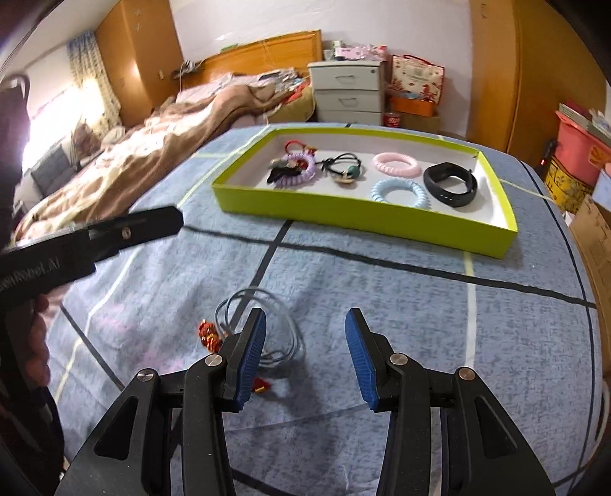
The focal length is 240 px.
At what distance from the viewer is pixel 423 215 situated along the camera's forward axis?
0.149 m

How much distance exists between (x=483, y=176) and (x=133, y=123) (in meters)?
2.784

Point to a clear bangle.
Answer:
(294, 333)

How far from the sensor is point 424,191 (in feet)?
0.640

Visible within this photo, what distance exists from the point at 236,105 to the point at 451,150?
2.542ft

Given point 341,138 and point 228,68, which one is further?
point 228,68

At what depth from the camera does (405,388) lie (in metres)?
0.061

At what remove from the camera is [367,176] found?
233mm

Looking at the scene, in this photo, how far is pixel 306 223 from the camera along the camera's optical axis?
0.199m

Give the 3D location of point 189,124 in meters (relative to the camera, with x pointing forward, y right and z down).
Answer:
(0.865, -0.528, -0.611)

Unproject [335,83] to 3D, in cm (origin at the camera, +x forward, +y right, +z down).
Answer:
(100.6, 16.8, -93.2)

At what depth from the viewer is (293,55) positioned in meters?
1.201

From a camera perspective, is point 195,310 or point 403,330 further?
point 195,310

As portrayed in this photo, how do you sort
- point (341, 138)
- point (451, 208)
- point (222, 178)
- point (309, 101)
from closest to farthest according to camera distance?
1. point (451, 208)
2. point (222, 178)
3. point (341, 138)
4. point (309, 101)

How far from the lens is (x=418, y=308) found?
13.4 centimetres

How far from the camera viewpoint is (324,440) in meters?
0.094

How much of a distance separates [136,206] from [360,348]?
0.349 meters

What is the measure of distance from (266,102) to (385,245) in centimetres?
114.7
